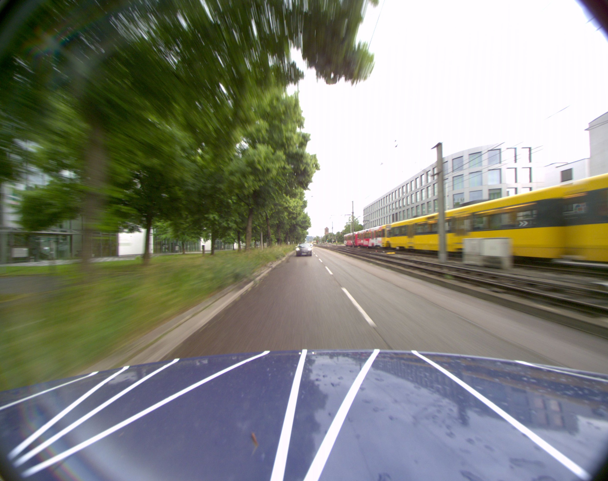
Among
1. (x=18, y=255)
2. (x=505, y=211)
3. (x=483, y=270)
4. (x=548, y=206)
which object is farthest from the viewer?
(x=18, y=255)

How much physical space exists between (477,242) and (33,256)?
41.1 meters

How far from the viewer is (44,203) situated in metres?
11.8

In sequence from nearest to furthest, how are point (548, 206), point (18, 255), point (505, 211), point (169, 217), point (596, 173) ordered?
1. point (548, 206)
2. point (505, 211)
3. point (169, 217)
4. point (596, 173)
5. point (18, 255)

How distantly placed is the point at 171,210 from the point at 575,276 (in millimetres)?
20427

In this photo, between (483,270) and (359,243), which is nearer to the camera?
(483,270)

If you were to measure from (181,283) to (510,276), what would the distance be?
11.4 metres

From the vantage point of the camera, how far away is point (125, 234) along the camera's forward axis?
3622 cm

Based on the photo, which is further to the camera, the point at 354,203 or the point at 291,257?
the point at 354,203

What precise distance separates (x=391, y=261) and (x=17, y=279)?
21491mm

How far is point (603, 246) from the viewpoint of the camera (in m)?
7.67

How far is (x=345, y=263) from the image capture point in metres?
15.1

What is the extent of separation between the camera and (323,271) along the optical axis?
11.3 meters

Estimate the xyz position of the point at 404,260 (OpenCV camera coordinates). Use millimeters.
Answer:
(6713, 1185, 14440)

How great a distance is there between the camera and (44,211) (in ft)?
37.6

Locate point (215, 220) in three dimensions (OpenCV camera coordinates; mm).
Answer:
(-8350, -2090, 19890)

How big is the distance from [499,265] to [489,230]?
3339mm

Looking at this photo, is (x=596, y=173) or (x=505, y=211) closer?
(x=505, y=211)

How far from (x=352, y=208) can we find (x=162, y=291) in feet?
155

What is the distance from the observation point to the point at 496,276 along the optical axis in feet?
28.0

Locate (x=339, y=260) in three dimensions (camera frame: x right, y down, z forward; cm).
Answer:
(273, 143, 1711)

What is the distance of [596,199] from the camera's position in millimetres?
7755

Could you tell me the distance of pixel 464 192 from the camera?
135 feet
